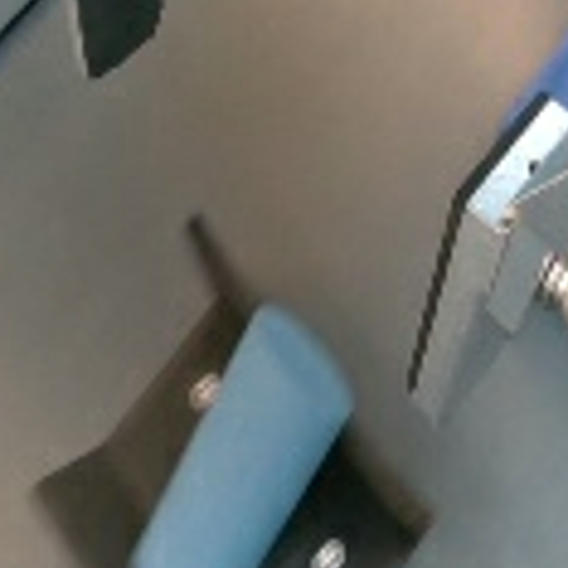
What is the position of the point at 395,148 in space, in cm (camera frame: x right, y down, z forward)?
(5.2, -4.8, 36.6)

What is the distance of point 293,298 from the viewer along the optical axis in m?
0.352

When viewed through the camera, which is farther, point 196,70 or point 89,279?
point 196,70

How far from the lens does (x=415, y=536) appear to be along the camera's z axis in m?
0.290

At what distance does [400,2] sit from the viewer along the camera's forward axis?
1.265ft

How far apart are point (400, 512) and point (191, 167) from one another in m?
0.172

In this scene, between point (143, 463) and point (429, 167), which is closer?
point (143, 463)

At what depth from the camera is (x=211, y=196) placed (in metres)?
0.367

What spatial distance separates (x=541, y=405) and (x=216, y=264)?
14.9 centimetres

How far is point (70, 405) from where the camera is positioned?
0.347 metres

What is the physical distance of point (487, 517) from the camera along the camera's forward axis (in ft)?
1.053

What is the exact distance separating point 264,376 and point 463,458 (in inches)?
4.49

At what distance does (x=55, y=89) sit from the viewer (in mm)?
389

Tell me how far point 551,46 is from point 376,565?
0.202m

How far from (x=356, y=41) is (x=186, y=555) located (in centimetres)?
20.8

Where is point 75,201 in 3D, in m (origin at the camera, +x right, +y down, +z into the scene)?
(-0.104, -0.031, 0.373)

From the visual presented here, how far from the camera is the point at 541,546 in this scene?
0.316 m

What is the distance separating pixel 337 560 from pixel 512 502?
77 millimetres

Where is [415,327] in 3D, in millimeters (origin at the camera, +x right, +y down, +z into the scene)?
(58, 15, 344)

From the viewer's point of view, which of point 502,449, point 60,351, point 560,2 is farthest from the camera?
point 560,2

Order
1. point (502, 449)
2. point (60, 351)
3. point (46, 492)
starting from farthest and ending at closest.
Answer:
point (60, 351), point (502, 449), point (46, 492)

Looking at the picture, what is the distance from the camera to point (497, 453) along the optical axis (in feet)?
1.074

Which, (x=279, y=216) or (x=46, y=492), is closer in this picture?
(x=46, y=492)
